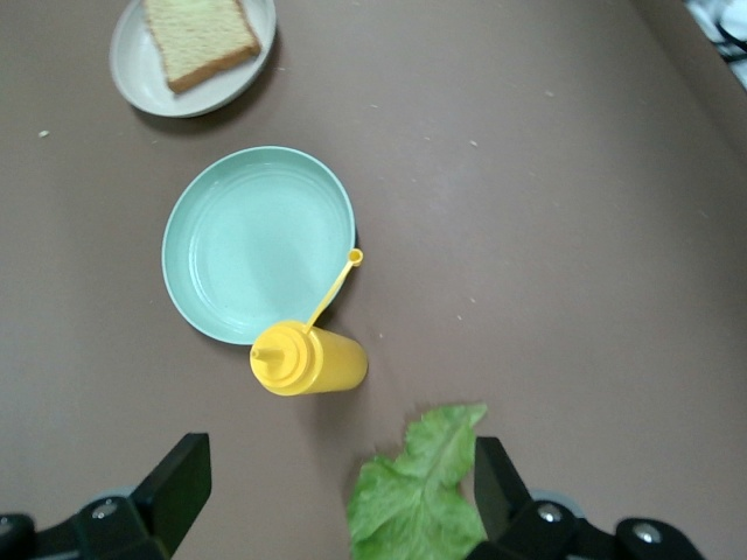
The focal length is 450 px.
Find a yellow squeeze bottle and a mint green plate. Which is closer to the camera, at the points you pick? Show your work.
Yellow squeeze bottle: pixel (297, 358), depth ≈ 27.1 cm
Mint green plate: pixel (260, 233), depth ≈ 45.4 cm
Depths: 27.1 < 45.4
Closer to the camera: yellow squeeze bottle
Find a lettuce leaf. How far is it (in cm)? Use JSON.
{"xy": [409, 512], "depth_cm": 37.1}
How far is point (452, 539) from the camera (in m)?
0.360
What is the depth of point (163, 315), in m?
0.465
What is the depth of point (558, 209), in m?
0.414
